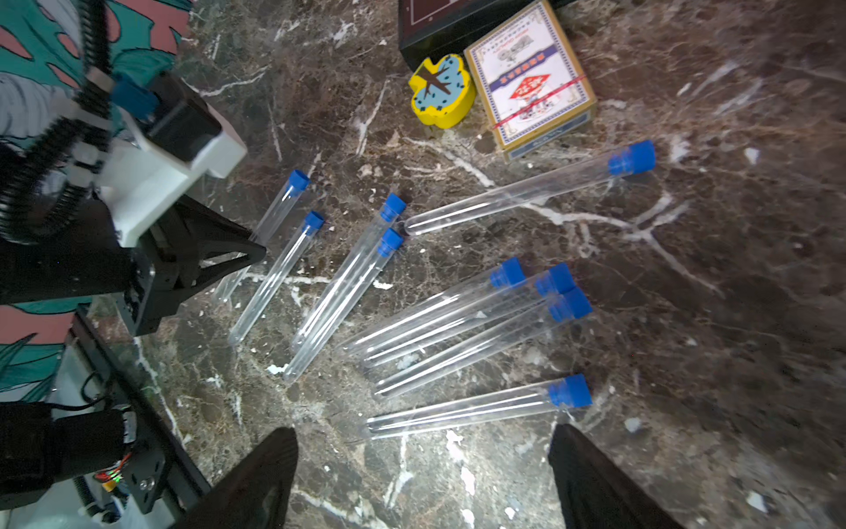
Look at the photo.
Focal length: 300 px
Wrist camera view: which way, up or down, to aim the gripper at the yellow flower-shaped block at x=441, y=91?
up
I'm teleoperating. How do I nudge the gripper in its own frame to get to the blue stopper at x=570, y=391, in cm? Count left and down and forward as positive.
-8.2, 4.0, 5.7
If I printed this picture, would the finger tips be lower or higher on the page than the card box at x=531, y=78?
lower
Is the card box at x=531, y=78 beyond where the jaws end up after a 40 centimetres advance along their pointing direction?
no
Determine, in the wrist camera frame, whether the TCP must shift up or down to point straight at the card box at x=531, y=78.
up
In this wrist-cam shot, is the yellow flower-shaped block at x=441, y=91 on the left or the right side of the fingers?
right
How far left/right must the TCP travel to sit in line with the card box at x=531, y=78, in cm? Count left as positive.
-7.2
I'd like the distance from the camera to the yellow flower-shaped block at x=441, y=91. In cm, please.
23.1
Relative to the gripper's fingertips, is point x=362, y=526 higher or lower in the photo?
lower
